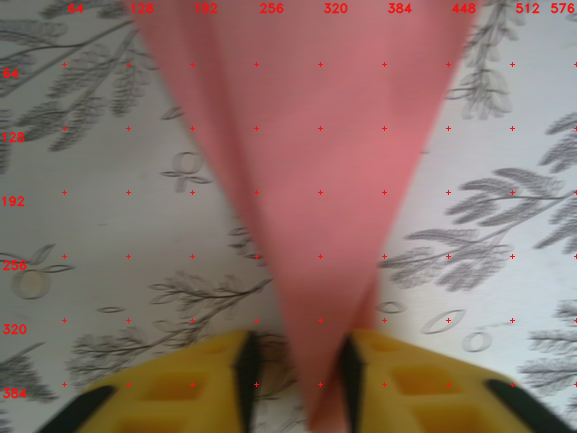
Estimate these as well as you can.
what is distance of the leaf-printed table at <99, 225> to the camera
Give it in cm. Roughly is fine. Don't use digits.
Nine centimetres
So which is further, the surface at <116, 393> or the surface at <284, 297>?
The surface at <284, 297>
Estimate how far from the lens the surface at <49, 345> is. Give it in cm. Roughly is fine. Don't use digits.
Nine centimetres
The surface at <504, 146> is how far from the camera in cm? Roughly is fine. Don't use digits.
Nine centimetres
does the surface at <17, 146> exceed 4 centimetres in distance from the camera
Yes
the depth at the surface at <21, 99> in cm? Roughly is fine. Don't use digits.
Nine centimetres
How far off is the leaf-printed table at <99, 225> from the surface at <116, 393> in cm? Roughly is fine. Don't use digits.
Four centimetres
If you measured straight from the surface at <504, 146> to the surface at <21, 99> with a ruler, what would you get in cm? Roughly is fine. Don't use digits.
Twelve centimetres
